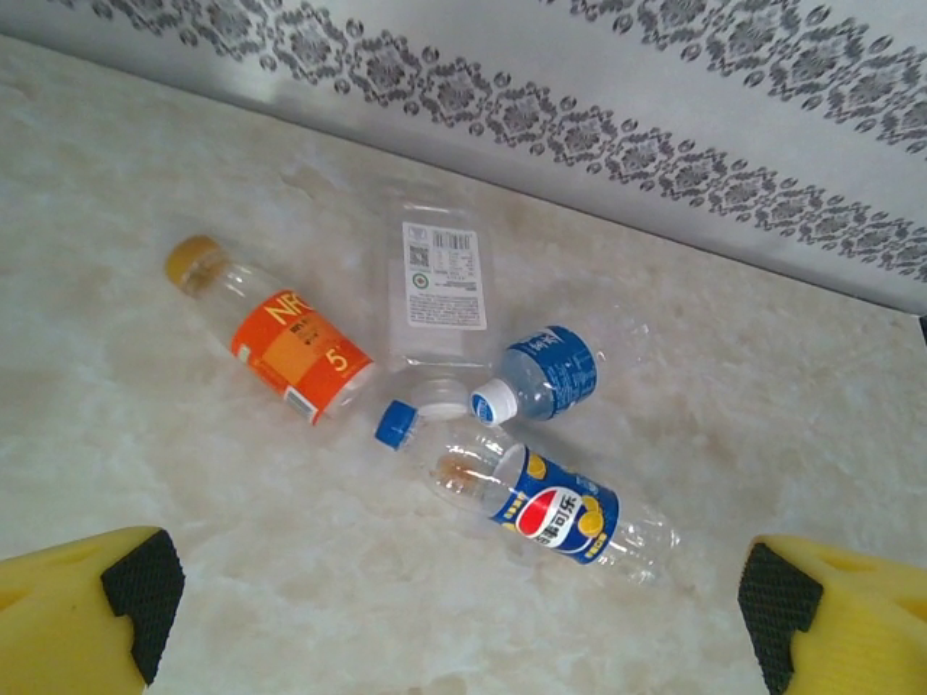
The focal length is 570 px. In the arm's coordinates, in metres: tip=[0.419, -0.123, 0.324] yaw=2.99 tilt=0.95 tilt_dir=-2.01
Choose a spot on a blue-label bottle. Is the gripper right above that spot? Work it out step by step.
Blue-label bottle: at (558, 368)
Going straight down, the gripper lands at: (272, 598)
Offset right in the image: about 0.170 m
Offset up in the image: about 0.156 m
Image right, in the arm's axes = (cos(yaw), sin(yaw)) = (cos(2.99), sin(2.99)) = (-0.989, 0.151)
Image up, in the arm's axes = (-sin(yaw), cos(yaw)) = (-0.151, -0.989)
Move = offset right * image right + offset up * image up = 0.170 * (-0.989, 0.151) + 0.156 * (-0.151, -0.989) = (-0.192, -0.129) m
New position = tip + move = (0.419, -0.123) + (-0.192, -0.129) = (0.227, -0.252) m
Distance to move = sqrt((-0.192)^2 + (-0.129)^2) = 0.231 m
Lined up (within 0.02 m)? 0.231 >= 0.02, so no
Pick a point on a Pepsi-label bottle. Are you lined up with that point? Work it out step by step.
Pepsi-label bottle: at (558, 514)
Going straight down, the gripper lands at: (272, 598)
Offset right in the image: about 0.170 m
Offset up in the image: about 0.054 m
Image right, in the arm's axes = (cos(yaw), sin(yaw)) = (cos(2.99), sin(2.99)) = (-0.989, 0.151)
Image up, in the arm's axes = (-sin(yaw), cos(yaw)) = (-0.151, -0.989)
Move = offset right * image right + offset up * image up = 0.170 * (-0.989, 0.151) + 0.054 * (-0.151, -0.989) = (-0.176, -0.028) m
New position = tip + move = (0.419, -0.123) + (-0.176, -0.028) = (0.243, -0.151) m
Distance to move = sqrt((-0.176)^2 + (-0.028)^2) = 0.178 m
Lined up (within 0.02 m)? 0.178 >= 0.02, so no
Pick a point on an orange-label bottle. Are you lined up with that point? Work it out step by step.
Orange-label bottle: at (283, 342)
Going straight down, the gripper lands at: (272, 598)
Offset right in the image: about -0.019 m
Offset up in the image: about 0.146 m
Image right, in the arm's axes = (cos(yaw), sin(yaw)) = (cos(2.99), sin(2.99)) = (-0.989, 0.151)
Image up, in the arm's axes = (-sin(yaw), cos(yaw)) = (-0.151, -0.989)
Move = offset right * image right + offset up * image up = -0.019 * (-0.989, 0.151) + 0.146 * (-0.151, -0.989) = (-0.003, -0.147) m
New position = tip + move = (0.419, -0.123) + (-0.003, -0.147) = (0.416, -0.270) m
Distance to move = sqrt((-0.003)^2 + (-0.147)^2) = 0.147 m
Lined up (within 0.02 m)? 0.147 >= 0.02, so no
